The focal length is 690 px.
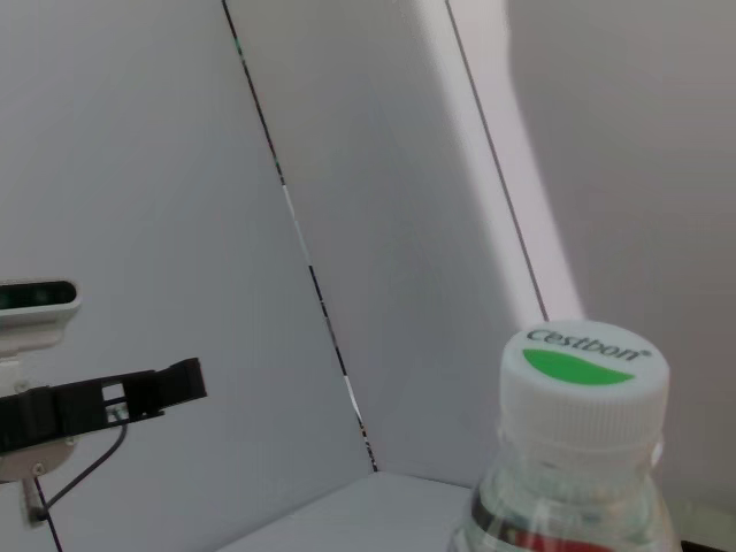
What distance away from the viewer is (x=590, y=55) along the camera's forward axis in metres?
0.530

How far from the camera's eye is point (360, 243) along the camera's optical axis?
0.869 metres

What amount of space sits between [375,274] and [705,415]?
1.406 ft

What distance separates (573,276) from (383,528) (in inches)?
14.22

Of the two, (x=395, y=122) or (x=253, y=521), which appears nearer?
(x=395, y=122)

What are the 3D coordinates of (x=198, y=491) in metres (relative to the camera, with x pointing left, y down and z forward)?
(0.218, 0.263, 0.863)

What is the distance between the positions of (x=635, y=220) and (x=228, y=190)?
55.9 centimetres

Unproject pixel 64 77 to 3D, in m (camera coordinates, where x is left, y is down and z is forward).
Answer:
(0.367, -0.237, 0.831)

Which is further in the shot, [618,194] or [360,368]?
[360,368]

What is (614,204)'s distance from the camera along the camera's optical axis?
21.64 inches

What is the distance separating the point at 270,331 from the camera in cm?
93.7

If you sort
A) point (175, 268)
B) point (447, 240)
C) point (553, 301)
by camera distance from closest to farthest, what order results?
point (553, 301) → point (447, 240) → point (175, 268)

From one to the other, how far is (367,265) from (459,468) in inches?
10.63

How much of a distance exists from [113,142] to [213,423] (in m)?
0.369

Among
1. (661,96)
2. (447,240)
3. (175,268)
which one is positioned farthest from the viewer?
(175,268)

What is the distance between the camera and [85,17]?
0.849m

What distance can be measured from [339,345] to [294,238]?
0.536 feet

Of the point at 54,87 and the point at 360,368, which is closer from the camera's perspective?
the point at 54,87

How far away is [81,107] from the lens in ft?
2.746

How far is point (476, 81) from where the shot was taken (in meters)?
0.634

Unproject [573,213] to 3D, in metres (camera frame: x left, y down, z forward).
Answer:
(-0.165, -0.054, 0.585)

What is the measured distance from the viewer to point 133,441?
82.8 cm

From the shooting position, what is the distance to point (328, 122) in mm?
845
